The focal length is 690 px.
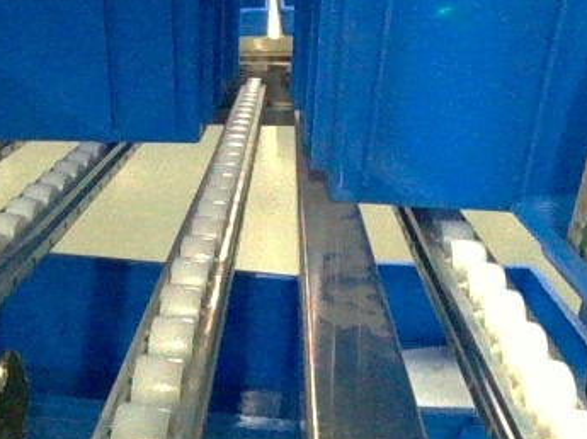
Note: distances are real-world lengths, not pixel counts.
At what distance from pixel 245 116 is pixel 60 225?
0.32 m

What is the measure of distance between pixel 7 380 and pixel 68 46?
61.3cm

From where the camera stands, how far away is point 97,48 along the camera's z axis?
647 millimetres

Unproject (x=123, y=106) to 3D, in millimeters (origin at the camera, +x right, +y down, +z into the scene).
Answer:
(-168, -112, 671)

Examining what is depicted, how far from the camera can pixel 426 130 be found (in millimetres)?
424

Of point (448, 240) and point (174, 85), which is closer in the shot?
point (448, 240)

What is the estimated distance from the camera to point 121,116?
674 mm

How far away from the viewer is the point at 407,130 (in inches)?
16.66

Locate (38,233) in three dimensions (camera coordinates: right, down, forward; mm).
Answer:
(-189, 11, 500)

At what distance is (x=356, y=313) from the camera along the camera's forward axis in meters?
0.33

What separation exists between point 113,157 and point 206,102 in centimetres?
11.2

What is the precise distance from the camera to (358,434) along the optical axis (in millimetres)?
255

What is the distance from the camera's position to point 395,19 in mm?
397

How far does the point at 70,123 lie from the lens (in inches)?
26.59

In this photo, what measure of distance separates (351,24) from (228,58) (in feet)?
1.92

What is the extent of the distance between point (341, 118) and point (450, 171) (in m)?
0.08

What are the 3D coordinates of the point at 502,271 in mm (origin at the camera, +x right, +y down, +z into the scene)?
(121, 30, 408)

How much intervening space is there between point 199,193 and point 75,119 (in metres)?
0.19

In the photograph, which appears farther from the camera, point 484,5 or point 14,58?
point 14,58

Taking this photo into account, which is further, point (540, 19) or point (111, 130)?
point (111, 130)

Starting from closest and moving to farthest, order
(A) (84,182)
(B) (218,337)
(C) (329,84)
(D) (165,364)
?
(D) (165,364) < (B) (218,337) < (C) (329,84) < (A) (84,182)

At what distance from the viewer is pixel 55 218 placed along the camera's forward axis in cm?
53.0

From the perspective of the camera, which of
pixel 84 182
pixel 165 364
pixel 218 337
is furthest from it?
pixel 84 182
